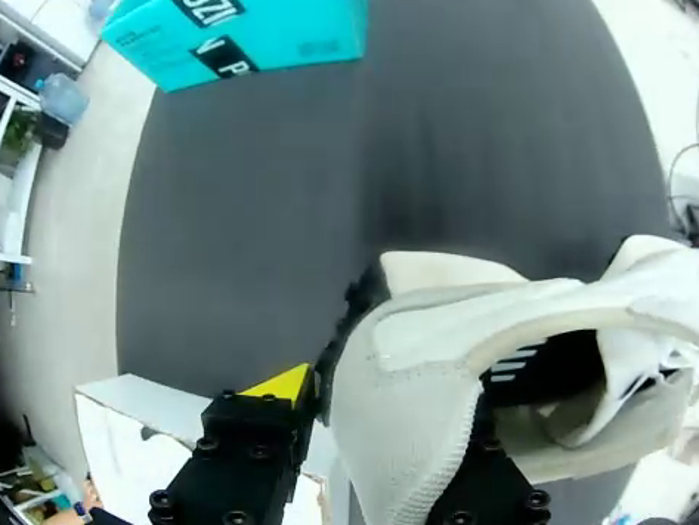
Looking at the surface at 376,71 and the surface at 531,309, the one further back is the surface at 376,71.
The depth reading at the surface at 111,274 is 32.8 centimetres.
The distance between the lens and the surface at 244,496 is 5.0 centimetres.
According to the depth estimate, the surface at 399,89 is 29.1 centimetres from the camera.
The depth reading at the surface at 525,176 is 26.5 centimetres.
